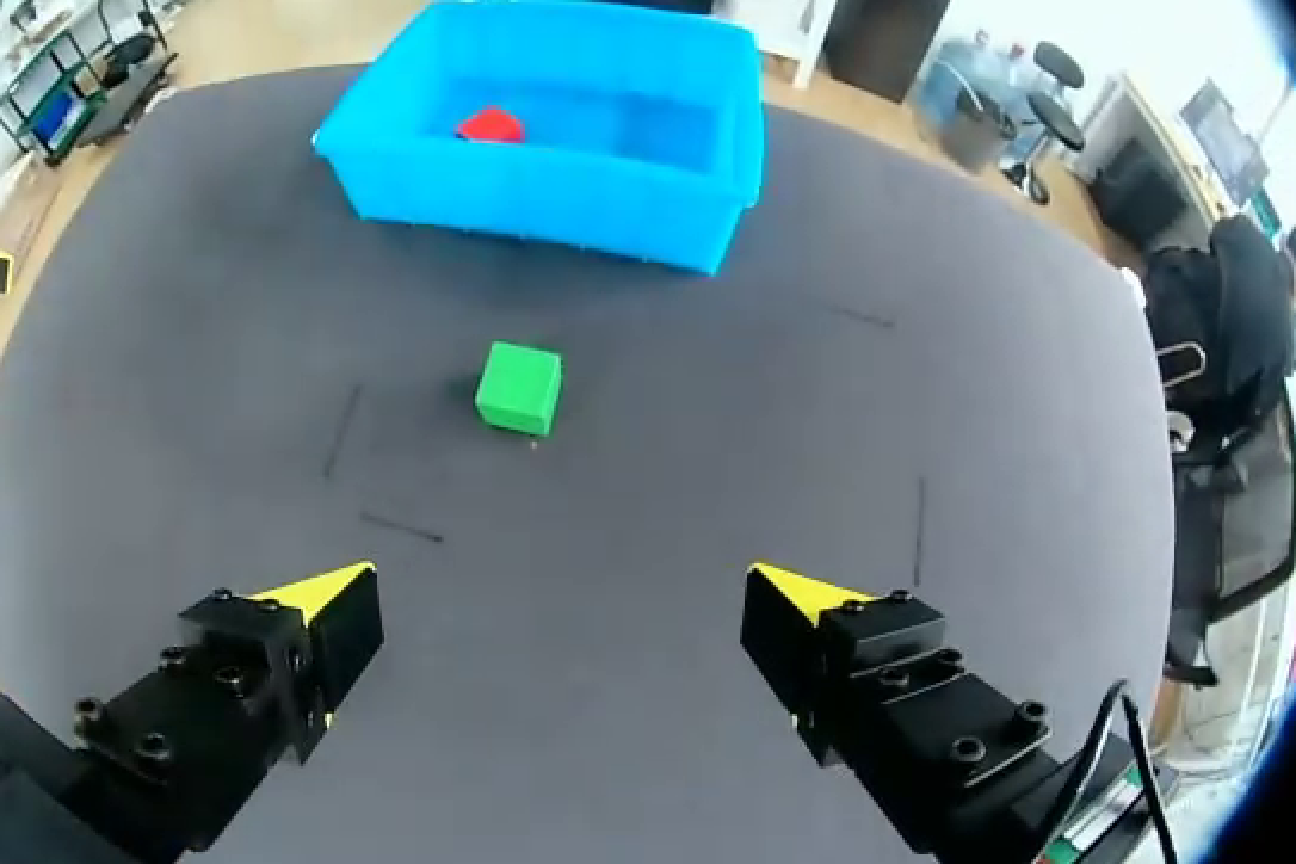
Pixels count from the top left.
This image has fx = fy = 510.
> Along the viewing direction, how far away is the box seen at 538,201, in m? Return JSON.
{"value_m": 0.24}
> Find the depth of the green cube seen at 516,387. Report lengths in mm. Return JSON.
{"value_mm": 213}
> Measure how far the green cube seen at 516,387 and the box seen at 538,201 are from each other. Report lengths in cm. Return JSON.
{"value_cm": 10}
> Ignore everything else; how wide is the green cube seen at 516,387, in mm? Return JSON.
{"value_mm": 35}
